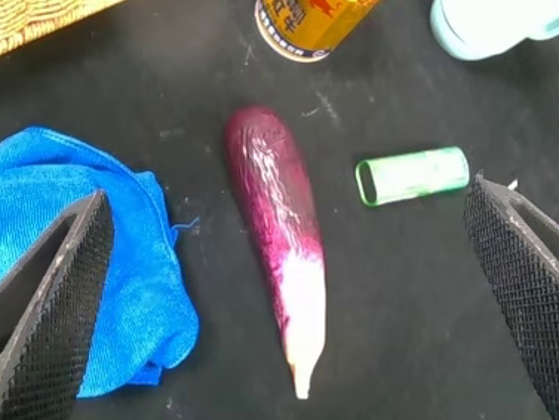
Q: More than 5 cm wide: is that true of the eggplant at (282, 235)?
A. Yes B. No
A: B. No
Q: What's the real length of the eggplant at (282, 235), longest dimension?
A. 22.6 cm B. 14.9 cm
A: B. 14.9 cm
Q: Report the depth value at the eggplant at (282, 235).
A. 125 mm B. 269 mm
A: B. 269 mm
